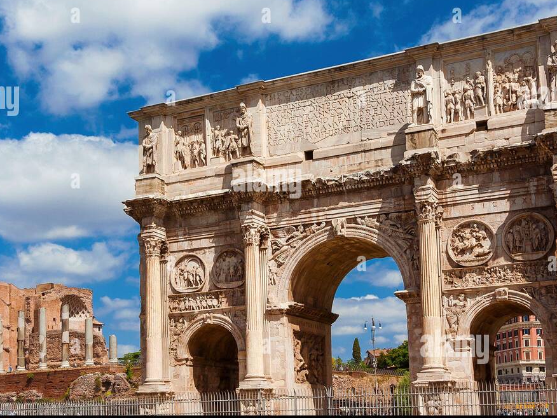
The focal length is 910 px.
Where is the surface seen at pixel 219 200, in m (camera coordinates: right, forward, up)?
(-1.63, 24.97, 0.23)

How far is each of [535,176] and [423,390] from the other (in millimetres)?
5592

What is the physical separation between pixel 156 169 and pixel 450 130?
8610mm

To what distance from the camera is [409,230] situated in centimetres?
2259

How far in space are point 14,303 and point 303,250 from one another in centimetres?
5763

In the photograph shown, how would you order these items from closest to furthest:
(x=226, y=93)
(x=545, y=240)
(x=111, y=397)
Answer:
(x=545, y=240)
(x=226, y=93)
(x=111, y=397)

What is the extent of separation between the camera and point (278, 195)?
2432cm

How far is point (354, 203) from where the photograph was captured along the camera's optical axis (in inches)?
920

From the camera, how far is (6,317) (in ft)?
246

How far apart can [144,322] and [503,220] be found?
10.5 metres

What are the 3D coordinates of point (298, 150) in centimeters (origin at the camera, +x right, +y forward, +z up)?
(54, 2450, 157)

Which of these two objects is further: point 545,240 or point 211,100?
point 211,100

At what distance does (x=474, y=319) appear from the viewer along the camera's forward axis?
21.6 metres

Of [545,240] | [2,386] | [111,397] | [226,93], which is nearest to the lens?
[545,240]

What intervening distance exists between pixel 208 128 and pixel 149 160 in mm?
1949

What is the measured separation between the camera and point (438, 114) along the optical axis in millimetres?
22699

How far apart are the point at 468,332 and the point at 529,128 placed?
500cm

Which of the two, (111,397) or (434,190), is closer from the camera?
(434,190)

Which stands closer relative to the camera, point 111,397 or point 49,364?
point 111,397

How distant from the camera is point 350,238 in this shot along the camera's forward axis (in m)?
23.4

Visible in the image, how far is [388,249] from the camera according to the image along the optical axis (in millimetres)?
22846

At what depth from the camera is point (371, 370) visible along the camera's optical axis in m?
63.7

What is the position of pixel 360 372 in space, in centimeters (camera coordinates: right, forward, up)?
(494, 5482, -980)
